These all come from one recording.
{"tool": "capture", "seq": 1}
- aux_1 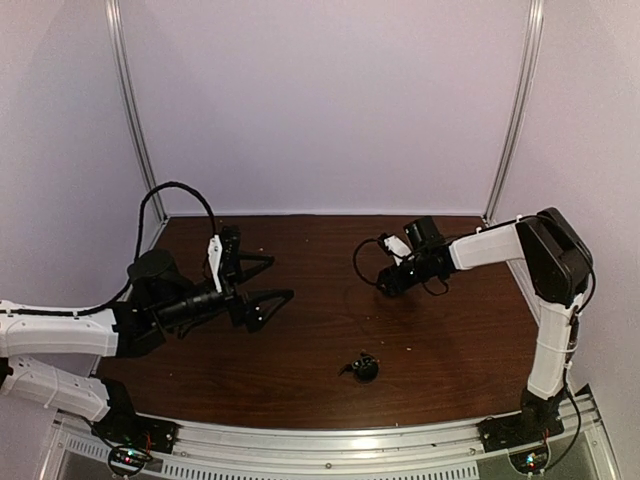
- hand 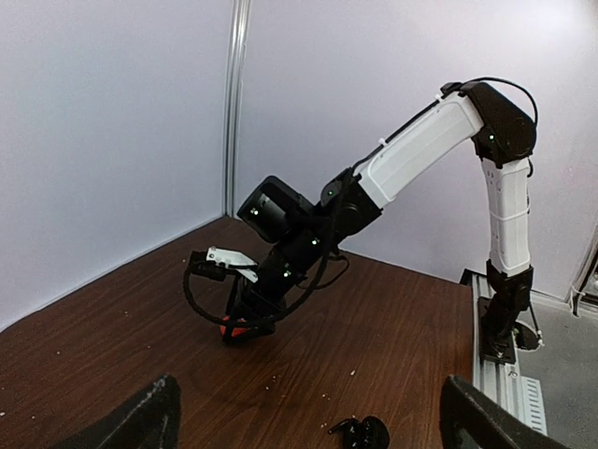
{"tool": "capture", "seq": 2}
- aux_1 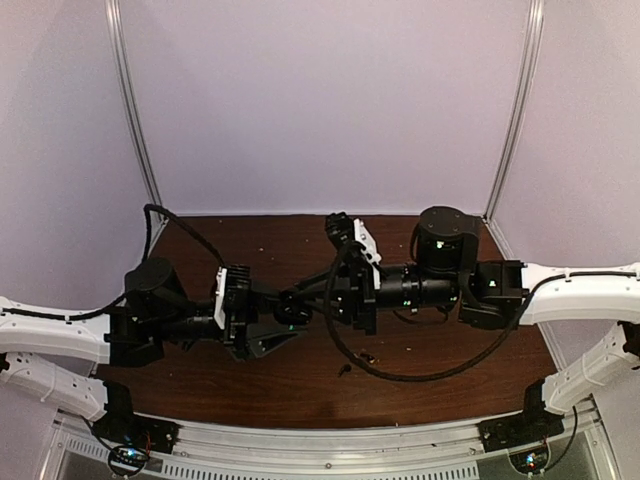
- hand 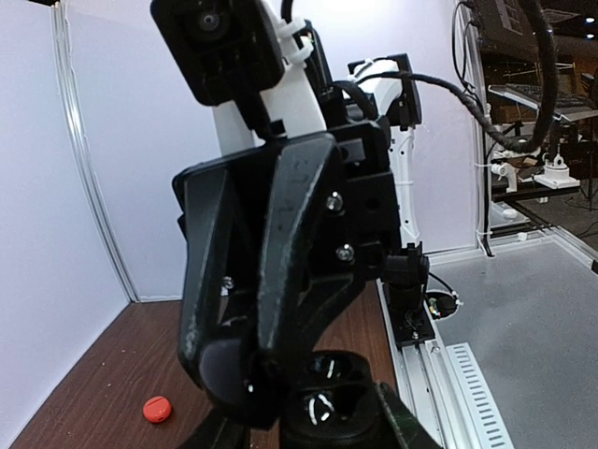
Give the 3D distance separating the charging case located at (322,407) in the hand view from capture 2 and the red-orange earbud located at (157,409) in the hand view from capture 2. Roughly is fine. 19 inches
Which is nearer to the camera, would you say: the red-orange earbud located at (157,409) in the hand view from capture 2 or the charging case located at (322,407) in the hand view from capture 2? the charging case
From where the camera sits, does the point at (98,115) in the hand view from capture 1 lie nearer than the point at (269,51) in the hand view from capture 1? yes
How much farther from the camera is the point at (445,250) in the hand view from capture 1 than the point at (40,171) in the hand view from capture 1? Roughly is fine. 13 inches
